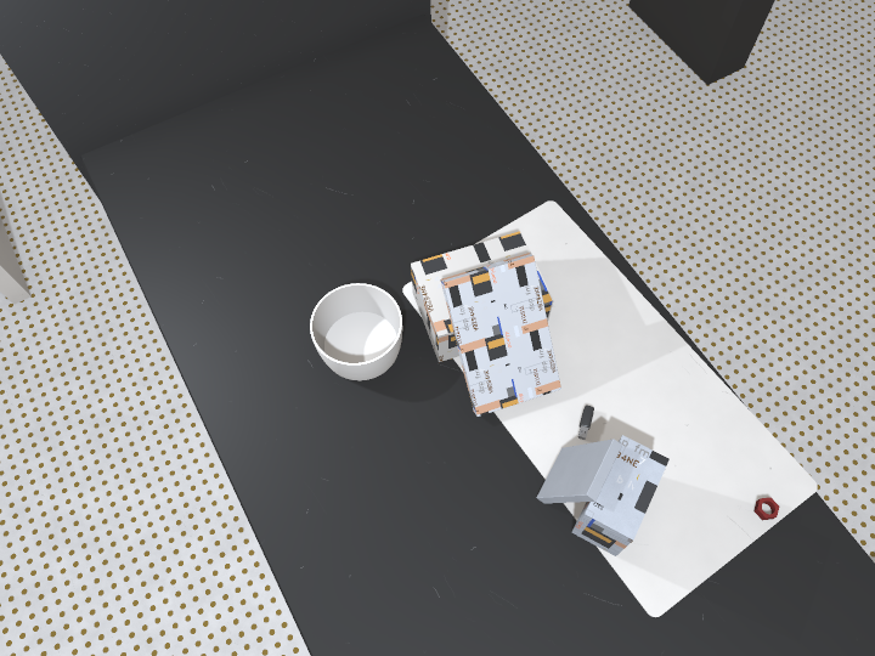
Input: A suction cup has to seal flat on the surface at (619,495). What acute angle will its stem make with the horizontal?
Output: 90°.
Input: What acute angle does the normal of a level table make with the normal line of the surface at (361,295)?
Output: 86°.
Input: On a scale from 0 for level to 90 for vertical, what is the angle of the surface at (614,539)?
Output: 90°.
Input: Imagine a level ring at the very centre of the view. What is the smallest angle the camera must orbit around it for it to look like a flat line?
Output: 63°.
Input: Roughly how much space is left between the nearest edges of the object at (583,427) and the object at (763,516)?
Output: 0.176 m.
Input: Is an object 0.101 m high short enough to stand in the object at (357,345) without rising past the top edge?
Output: No.
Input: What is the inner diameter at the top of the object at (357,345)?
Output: 0.092 m.
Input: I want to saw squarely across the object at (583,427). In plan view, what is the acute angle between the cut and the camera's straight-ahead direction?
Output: 72°.
